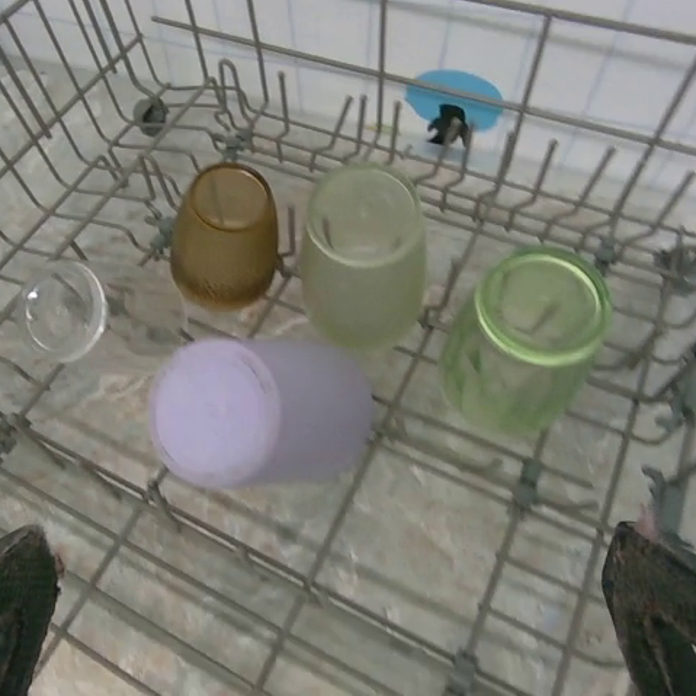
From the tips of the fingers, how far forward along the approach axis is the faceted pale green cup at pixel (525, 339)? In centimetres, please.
approximately 17.9 centimetres
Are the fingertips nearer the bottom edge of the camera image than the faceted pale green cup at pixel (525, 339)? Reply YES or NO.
YES
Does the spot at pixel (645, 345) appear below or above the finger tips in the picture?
above
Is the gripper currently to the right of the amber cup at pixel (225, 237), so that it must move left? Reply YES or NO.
YES
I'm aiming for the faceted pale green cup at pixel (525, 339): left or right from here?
right
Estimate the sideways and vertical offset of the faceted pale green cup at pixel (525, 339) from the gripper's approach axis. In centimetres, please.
right: 9.6 centimetres, then down: 4.3 centimetres
